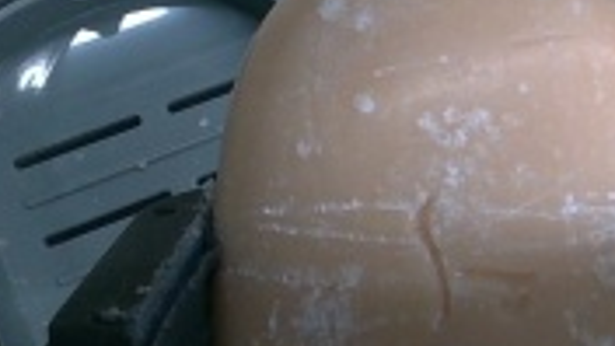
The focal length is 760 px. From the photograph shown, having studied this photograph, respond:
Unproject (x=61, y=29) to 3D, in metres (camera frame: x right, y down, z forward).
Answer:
(-0.048, -0.028, 0.155)

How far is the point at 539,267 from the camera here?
7.7 centimetres

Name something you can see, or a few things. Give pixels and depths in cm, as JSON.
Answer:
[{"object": "grey soap dish", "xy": [15, 152], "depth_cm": 15.7}]

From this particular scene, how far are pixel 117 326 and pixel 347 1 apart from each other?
4.3cm

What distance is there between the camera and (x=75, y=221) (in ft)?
0.521

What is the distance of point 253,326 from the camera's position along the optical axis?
0.082 metres

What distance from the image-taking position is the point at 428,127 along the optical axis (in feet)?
0.260

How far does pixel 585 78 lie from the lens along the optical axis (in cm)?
8.0

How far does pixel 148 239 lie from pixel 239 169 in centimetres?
1.3

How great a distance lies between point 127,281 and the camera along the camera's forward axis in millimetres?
76

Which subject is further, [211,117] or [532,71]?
[211,117]

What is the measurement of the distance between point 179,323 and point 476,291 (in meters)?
0.030

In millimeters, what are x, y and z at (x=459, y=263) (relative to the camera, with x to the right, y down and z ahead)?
(16, 9, 77)

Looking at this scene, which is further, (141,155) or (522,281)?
(141,155)

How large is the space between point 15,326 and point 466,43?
0.366 feet

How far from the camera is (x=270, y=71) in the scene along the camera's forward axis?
0.086m

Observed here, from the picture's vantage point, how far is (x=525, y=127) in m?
0.079
